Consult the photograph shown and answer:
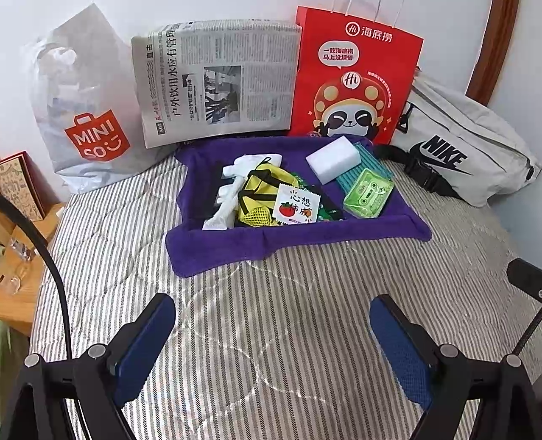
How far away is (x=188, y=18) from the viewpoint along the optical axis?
34.5 centimetres

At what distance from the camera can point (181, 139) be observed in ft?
1.289

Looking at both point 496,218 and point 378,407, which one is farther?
point 496,218

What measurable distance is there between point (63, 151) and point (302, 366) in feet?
1.541

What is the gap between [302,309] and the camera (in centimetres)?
29.8

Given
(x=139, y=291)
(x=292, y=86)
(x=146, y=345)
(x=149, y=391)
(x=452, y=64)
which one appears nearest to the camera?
(x=146, y=345)

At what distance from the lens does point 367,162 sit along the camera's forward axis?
1.413ft

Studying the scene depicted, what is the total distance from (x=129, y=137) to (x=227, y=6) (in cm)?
28.8

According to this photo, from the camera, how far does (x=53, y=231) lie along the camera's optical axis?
0.529m

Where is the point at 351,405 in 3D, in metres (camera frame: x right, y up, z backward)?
(0.087, -0.202, -0.221)

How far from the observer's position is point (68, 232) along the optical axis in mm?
340

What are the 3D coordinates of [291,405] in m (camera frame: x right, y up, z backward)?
(0.021, -0.194, -0.223)

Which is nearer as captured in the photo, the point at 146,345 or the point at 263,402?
the point at 146,345

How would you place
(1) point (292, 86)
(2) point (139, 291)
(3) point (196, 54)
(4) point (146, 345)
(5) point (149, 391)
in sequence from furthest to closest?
(1) point (292, 86) → (3) point (196, 54) → (2) point (139, 291) → (5) point (149, 391) → (4) point (146, 345)

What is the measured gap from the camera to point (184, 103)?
1.264 ft

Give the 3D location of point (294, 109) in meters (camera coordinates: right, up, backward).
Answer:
(0.043, 0.202, -0.443)

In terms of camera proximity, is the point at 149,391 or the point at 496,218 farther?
the point at 496,218

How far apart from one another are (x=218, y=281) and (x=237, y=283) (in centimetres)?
2.5

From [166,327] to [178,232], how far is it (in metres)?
0.224

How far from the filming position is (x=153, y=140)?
357mm

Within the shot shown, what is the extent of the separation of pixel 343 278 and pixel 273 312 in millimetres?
104

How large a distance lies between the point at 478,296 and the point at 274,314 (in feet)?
1.092

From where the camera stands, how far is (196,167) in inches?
16.05
